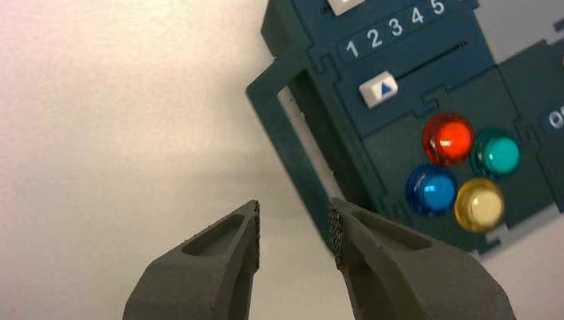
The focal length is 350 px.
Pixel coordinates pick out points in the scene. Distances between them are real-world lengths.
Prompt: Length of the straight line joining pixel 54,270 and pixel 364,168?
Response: 0.255 meters

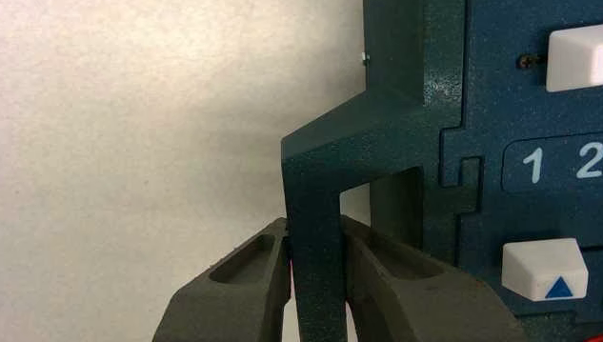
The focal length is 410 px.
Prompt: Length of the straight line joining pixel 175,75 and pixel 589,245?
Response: 0.164 meters

